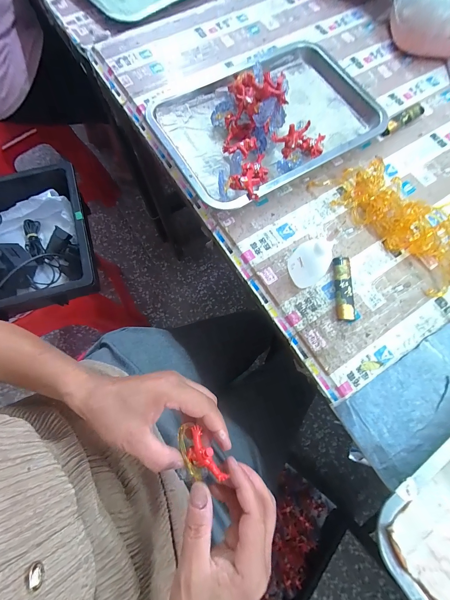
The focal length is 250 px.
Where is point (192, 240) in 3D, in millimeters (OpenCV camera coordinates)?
(-137, -254, 1069)

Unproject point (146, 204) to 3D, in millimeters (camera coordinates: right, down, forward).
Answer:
(-359, -435, 1147)

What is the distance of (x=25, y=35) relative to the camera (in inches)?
27.73

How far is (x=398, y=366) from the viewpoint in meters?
0.282

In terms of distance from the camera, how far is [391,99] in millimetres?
397

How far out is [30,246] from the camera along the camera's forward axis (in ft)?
1.841

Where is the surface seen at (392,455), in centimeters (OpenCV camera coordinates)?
(17.3, 16.0, 25.8)

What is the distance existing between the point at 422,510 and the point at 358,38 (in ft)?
2.213

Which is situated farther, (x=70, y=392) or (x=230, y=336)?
(x=230, y=336)

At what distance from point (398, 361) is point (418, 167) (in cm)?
28.5

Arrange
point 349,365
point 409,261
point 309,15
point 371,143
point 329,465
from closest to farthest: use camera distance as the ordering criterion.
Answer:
point 349,365
point 409,261
point 371,143
point 309,15
point 329,465

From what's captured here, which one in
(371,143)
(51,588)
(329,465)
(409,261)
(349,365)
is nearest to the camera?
(51,588)

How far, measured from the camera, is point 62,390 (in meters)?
0.231

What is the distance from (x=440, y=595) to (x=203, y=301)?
897mm

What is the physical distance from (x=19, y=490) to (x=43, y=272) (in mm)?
507

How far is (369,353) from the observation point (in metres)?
0.288

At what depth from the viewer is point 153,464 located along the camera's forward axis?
0.714 ft

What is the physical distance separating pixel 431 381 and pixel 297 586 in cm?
86.1

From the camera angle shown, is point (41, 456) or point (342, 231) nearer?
point (41, 456)

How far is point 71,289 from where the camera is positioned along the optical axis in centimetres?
48.7

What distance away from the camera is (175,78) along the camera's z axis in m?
0.394

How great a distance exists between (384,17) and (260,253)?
1.688 feet

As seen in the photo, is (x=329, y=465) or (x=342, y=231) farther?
(x=329, y=465)
